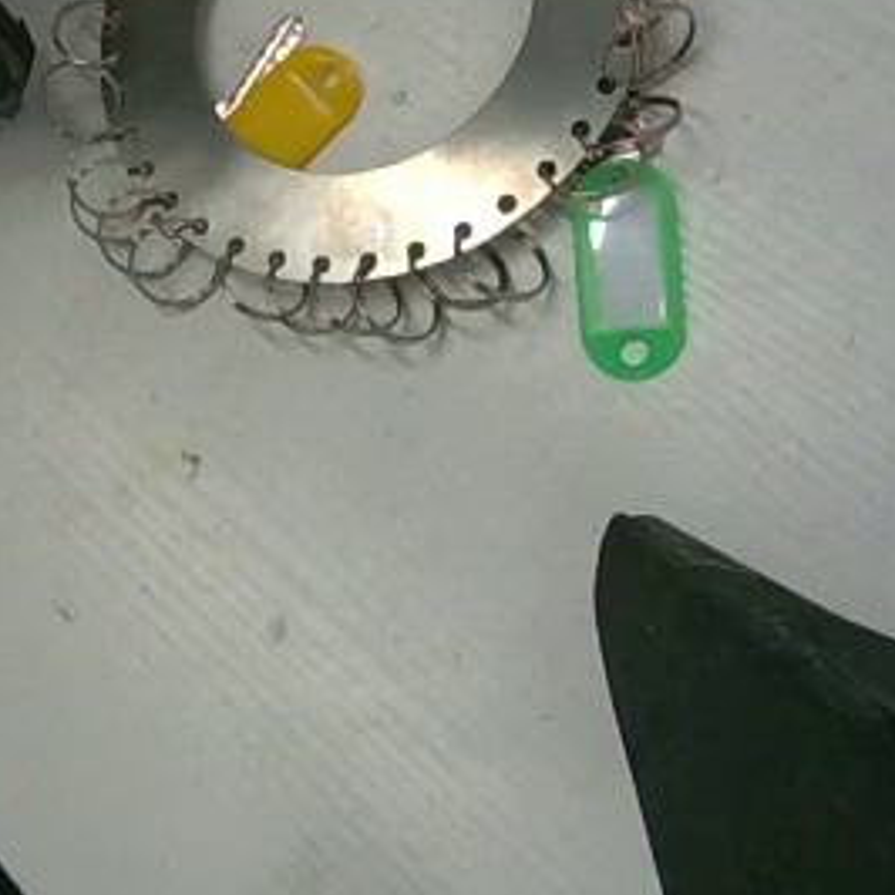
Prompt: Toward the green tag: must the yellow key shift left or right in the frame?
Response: right

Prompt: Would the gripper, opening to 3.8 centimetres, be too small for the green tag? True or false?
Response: False.

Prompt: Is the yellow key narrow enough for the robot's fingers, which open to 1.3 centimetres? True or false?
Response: False.

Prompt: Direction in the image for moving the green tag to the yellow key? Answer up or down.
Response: up

